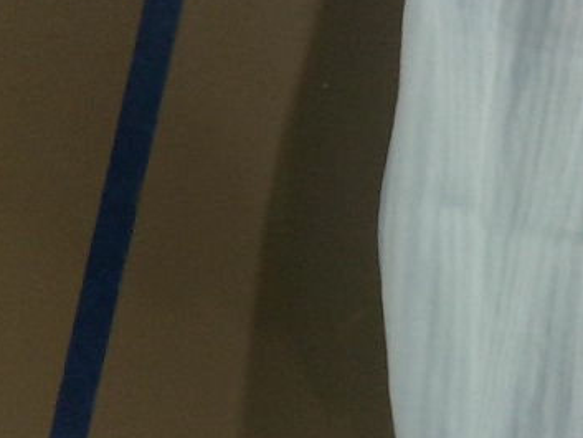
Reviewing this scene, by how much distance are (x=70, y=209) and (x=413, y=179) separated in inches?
3.54

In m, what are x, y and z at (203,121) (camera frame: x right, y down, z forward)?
(-0.022, -0.025, 0.202)

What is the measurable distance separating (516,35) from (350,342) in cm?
8.8

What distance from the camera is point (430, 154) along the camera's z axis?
188 mm

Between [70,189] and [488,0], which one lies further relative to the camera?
[70,189]

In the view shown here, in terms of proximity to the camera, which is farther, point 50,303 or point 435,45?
point 50,303

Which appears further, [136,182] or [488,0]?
[136,182]

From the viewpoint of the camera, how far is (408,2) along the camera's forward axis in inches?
7.41

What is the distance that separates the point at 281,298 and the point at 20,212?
7.2 centimetres

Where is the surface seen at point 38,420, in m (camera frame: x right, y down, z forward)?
(-0.066, 0.053, 0.212)

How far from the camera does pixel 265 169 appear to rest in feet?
0.654

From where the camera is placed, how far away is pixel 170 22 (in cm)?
20.3

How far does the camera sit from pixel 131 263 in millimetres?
206

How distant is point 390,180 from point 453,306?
35 millimetres

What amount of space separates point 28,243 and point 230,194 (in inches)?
2.16

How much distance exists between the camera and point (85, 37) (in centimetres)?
20.7

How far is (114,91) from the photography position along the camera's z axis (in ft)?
0.675

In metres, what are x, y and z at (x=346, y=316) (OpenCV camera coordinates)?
(0.014, 0.025, 0.197)

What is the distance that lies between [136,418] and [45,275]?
4.4 centimetres

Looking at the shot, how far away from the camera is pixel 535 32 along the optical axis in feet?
0.604

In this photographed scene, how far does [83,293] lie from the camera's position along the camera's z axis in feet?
0.685
